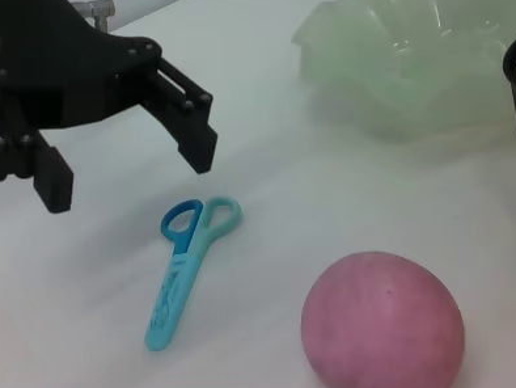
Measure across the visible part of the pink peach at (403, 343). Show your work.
Actual span ≈ 6.7 cm
Edge pixels: (308, 296), (458, 371)
Span in pixels = √((458 - 308)² + (371 - 296)²) = 168 px
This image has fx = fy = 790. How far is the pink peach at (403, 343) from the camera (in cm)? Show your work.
Distance = focal length · actual span / span in pixels = 790 · 6.7 / 168 = 31.5 cm
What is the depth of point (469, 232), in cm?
42.0
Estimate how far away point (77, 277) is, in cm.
49.6
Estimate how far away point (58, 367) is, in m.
0.427
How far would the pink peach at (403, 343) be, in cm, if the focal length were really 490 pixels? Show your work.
Distance = focal length · actual span / span in pixels = 490 · 6.7 / 168 = 19.5 cm
